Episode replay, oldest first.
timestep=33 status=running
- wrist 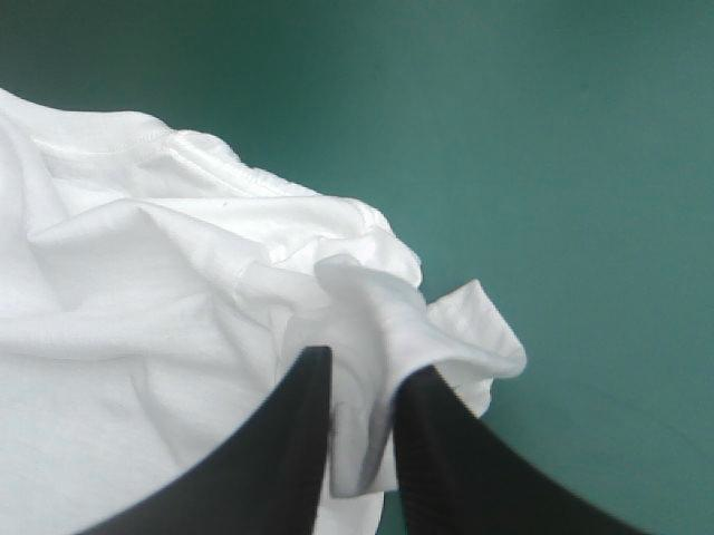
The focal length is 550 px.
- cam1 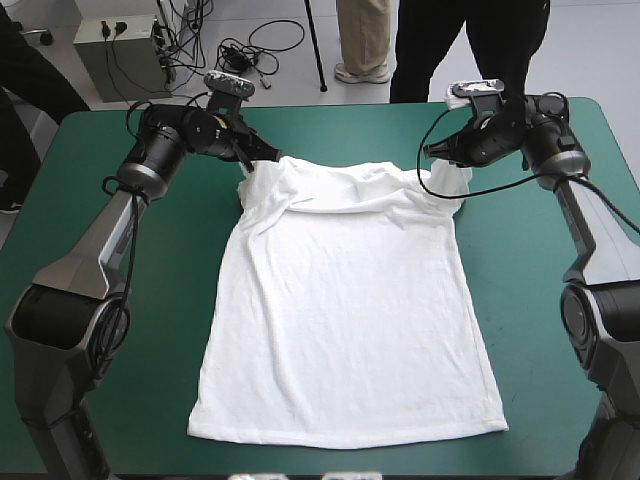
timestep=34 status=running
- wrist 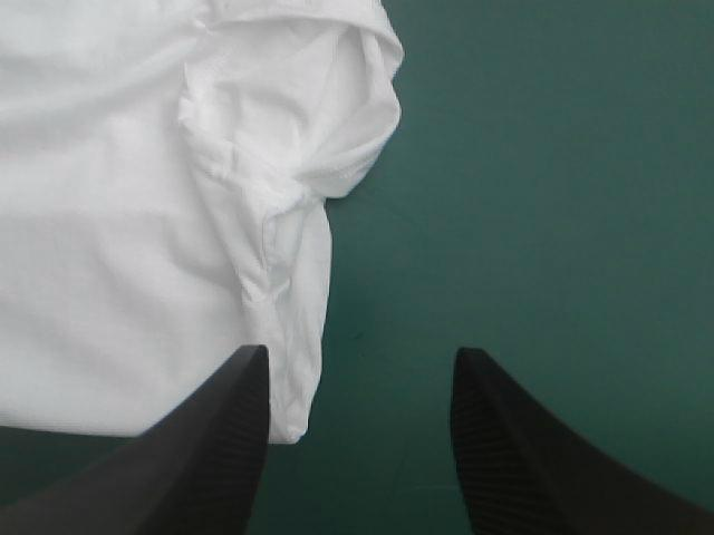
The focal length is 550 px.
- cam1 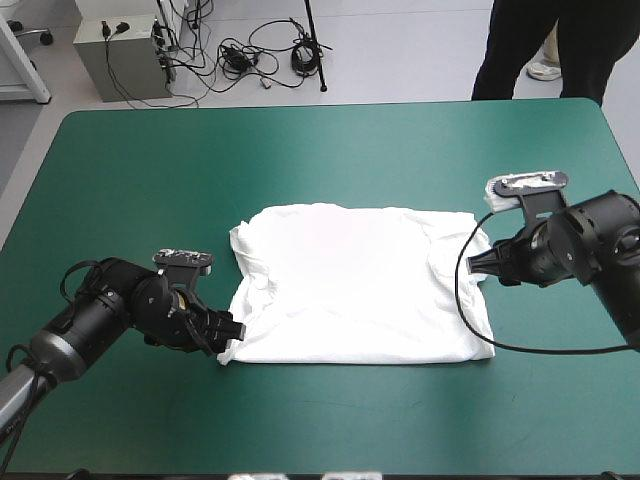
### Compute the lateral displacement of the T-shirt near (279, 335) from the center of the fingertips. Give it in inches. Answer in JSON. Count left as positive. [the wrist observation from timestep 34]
{"left_in": 1.7}

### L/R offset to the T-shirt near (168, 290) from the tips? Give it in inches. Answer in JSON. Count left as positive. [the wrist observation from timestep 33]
{"left_in": 3.1}

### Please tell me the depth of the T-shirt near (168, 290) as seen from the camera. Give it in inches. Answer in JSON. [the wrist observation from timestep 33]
{"answer_in": 9.0}

